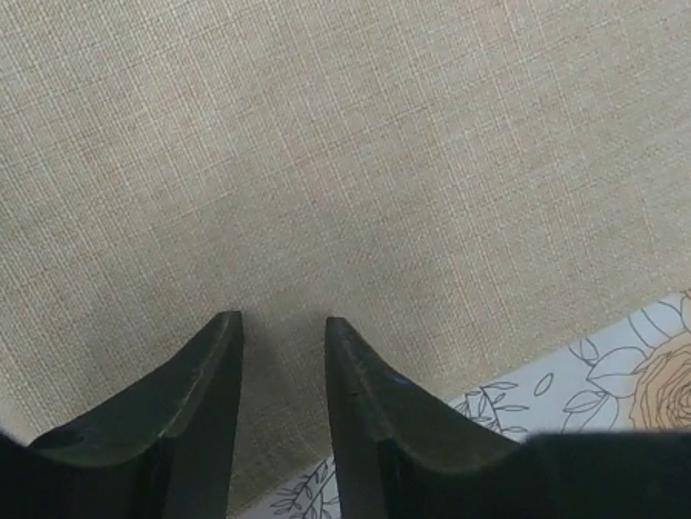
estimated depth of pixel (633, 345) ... 176 mm
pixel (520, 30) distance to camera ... 149 mm
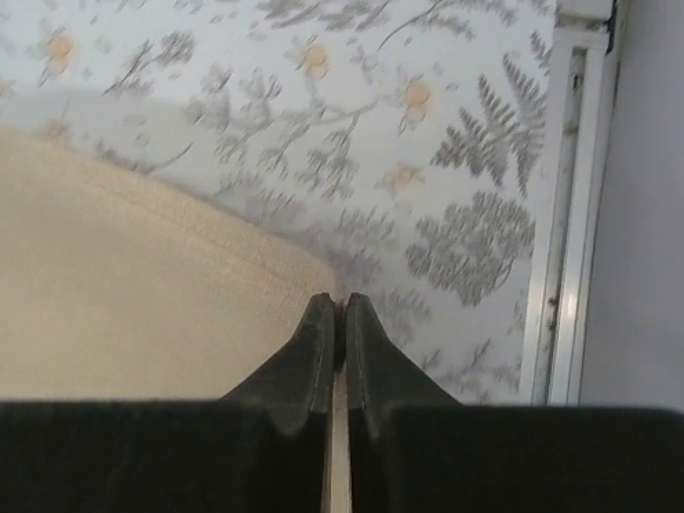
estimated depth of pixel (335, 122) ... 284 mm
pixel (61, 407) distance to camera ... 35 mm
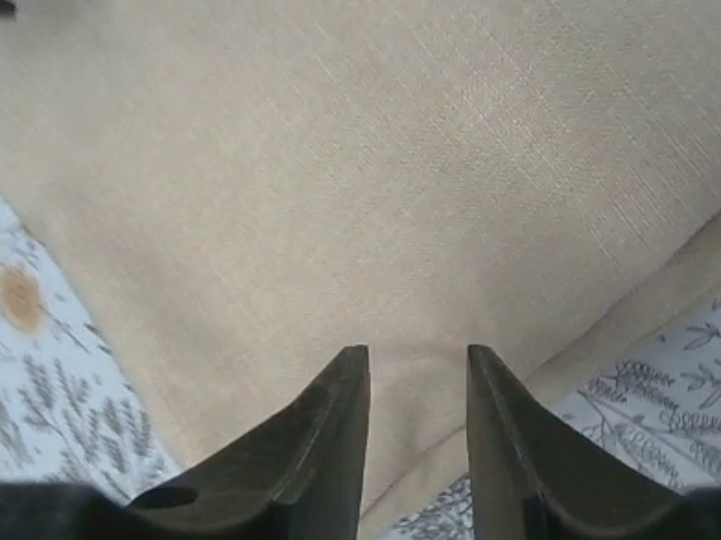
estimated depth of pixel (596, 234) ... 184 mm
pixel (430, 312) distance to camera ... 215 mm
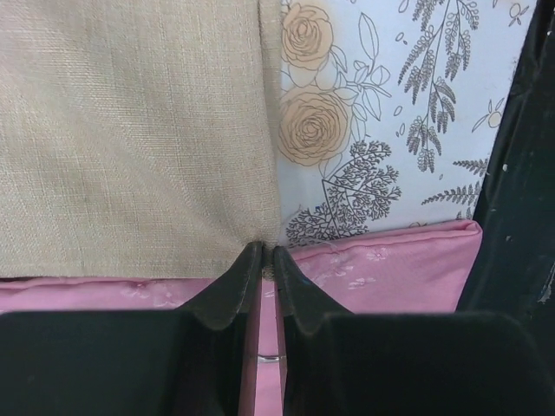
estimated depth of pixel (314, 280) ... 190 mm
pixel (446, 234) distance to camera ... 191 mm
